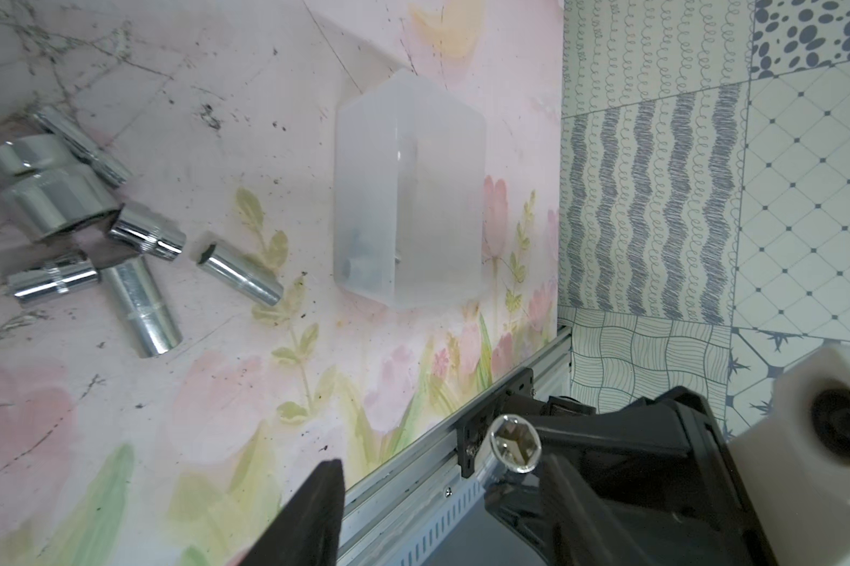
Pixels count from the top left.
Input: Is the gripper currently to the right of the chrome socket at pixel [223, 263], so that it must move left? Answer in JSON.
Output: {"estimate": true}
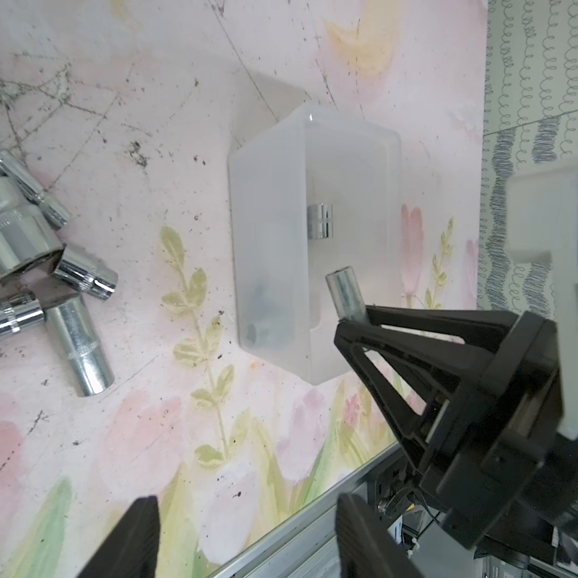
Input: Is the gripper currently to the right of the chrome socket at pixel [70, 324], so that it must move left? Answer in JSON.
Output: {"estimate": true}
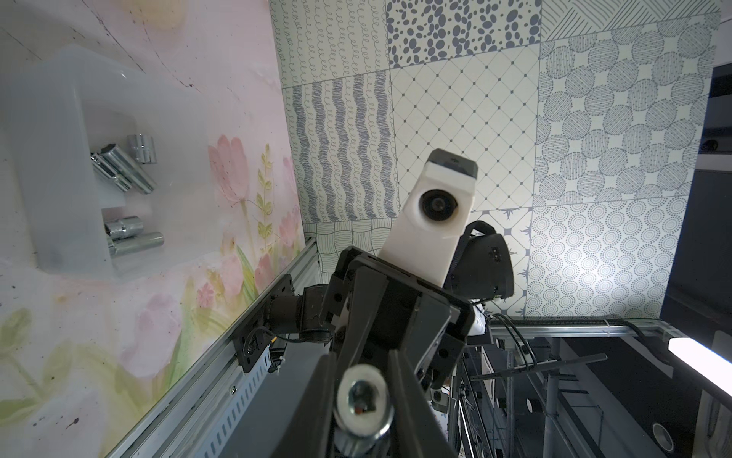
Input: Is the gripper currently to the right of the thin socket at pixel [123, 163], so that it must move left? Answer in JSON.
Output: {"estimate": true}
